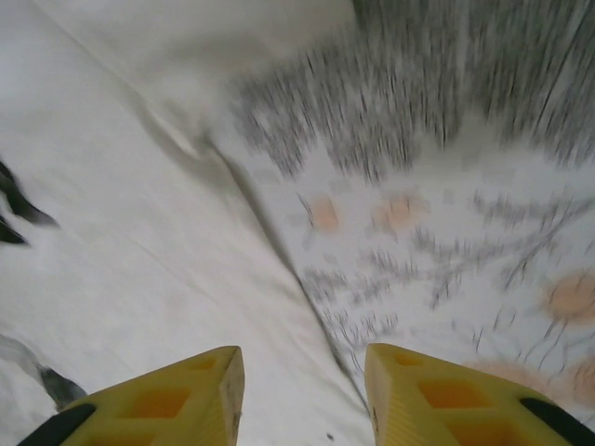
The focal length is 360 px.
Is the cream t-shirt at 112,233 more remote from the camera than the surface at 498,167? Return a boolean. true
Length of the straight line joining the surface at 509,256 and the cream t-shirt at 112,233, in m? 0.189 m
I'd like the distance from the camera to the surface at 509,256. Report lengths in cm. 12.6 cm
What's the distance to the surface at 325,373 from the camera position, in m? 0.181 m
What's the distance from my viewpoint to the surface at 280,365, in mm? 191 mm
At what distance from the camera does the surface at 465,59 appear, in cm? 10.7 cm
